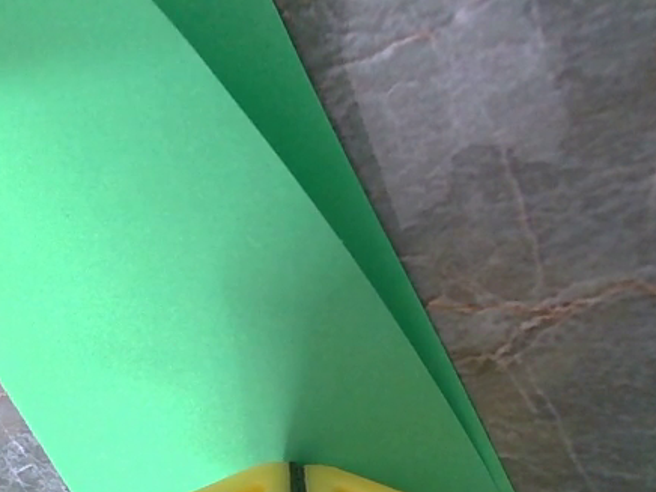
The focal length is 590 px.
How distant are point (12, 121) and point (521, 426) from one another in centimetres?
8.5

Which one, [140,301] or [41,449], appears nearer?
[140,301]

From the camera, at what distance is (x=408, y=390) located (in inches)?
2.98

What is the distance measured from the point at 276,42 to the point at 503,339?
0.139 feet

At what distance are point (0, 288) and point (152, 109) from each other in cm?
5.4

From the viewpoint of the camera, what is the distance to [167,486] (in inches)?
4.18

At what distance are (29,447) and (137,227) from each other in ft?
0.242

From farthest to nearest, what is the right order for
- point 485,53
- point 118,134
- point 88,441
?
point 88,441
point 118,134
point 485,53

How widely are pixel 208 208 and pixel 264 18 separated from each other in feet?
0.084

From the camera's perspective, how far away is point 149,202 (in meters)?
0.083

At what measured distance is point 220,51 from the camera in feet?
0.230

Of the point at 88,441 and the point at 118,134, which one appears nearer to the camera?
the point at 118,134

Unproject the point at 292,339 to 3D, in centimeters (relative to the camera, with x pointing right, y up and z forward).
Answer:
(-0.5, -1.3, 8.1)

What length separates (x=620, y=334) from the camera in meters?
0.062

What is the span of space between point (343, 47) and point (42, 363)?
8.5 cm

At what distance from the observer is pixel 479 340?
0.069 meters

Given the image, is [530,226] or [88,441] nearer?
[530,226]

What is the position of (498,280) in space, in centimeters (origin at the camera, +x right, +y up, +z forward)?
(1.9, -0.4, 6.6)

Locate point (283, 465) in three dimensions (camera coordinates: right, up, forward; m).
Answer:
(-0.006, -0.032, 0.084)

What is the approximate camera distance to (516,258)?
0.064m

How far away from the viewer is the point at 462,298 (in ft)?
0.224

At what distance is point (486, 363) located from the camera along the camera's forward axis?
0.230ft

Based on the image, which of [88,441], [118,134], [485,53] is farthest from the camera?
[88,441]
